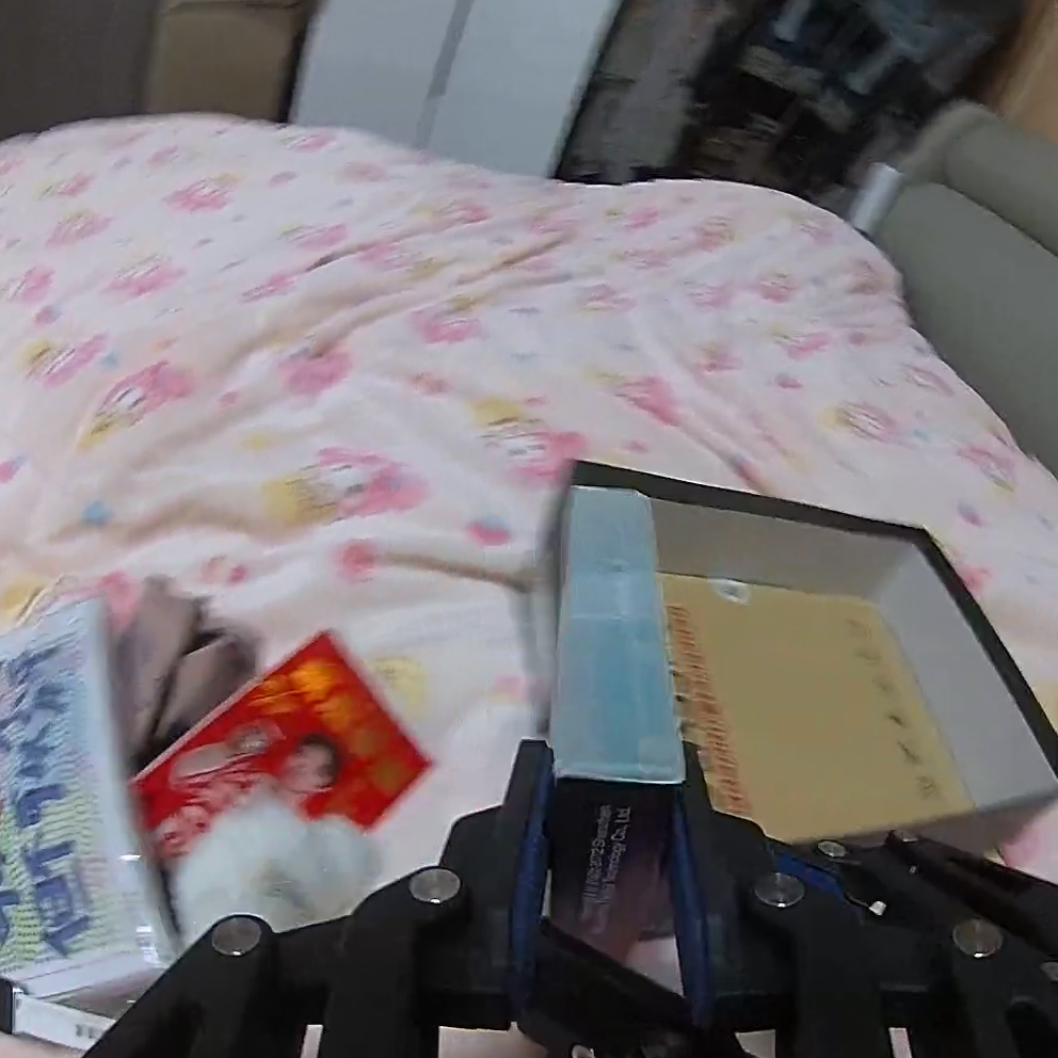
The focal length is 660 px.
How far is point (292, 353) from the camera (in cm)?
47.2
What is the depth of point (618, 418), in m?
0.569
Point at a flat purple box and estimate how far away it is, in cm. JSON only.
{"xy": [611, 636], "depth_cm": 13.0}
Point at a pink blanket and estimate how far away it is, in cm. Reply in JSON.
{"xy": [393, 326], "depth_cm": 55.1}
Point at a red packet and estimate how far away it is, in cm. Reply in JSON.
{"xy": [286, 753], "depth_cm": 26.0}
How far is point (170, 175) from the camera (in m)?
0.610
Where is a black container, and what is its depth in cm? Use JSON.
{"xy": [979, 646], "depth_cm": 40.8}
